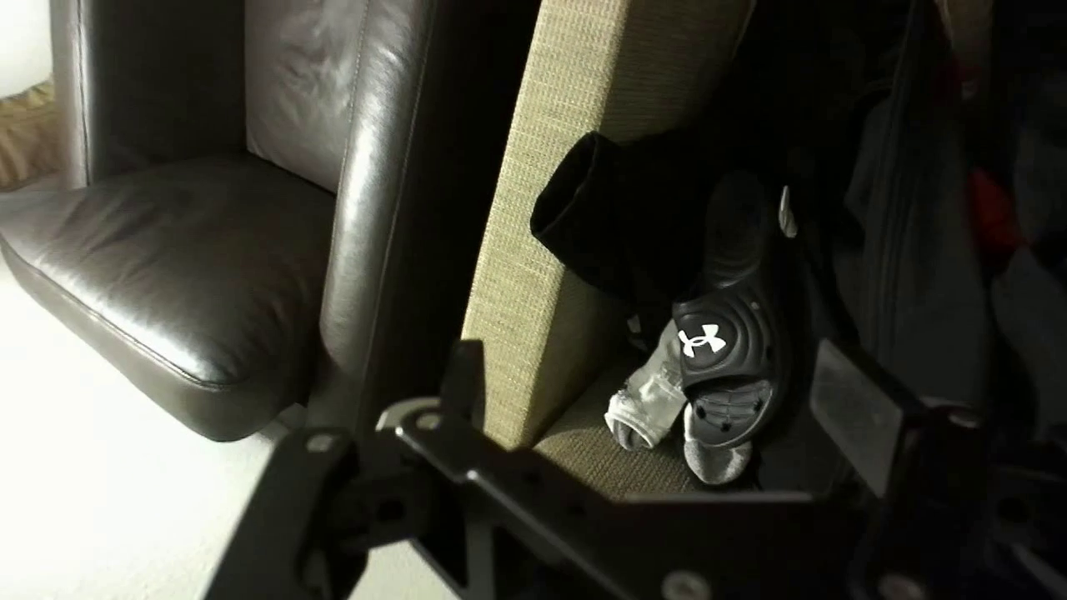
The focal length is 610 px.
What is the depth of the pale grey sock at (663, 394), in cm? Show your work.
True size ≈ 6.6 cm
Edges: (634, 372), (682, 409)
Apparent size = √((682 − 634)² + (409 − 372)²) = 61 px
Depth = focal length × true size / apparent size = 610 × 6.6 / 61 = 66.0 cm
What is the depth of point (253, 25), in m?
1.133
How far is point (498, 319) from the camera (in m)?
0.694
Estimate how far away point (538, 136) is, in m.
0.612
